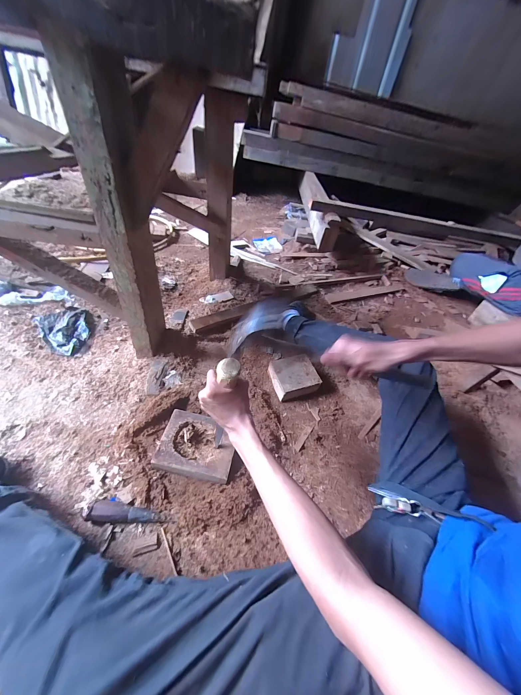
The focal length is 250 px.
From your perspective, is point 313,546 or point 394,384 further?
point 394,384

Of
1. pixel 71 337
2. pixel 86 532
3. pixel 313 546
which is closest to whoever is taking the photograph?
pixel 313 546

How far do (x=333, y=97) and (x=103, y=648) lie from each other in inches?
110.16

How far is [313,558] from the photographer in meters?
0.275

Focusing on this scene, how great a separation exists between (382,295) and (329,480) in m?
1.004

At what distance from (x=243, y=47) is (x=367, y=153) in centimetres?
197.8

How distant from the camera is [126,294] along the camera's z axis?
0.599 meters

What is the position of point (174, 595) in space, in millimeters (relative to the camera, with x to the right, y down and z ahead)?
(-111, 322, 319)

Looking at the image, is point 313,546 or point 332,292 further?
point 332,292

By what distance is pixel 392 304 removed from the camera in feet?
4.091

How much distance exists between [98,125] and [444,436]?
0.833 m

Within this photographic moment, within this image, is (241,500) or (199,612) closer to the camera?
(199,612)

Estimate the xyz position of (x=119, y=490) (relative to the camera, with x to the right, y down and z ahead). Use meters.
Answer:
(-0.314, 0.319, 0.548)

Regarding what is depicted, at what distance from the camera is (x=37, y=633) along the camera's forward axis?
281 millimetres

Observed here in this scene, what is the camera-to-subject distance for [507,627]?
22.9 cm

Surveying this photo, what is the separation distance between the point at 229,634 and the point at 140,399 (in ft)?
1.792

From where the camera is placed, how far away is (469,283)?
119.6cm

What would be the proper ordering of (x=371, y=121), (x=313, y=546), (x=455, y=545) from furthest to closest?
(x=371, y=121)
(x=455, y=545)
(x=313, y=546)

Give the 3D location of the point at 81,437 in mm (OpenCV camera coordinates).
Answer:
(-461, 232, 633)

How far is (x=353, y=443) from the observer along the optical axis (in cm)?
70.9

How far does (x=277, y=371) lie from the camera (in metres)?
0.768

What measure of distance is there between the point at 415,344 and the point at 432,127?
2.605 m

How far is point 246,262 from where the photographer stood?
4.553ft
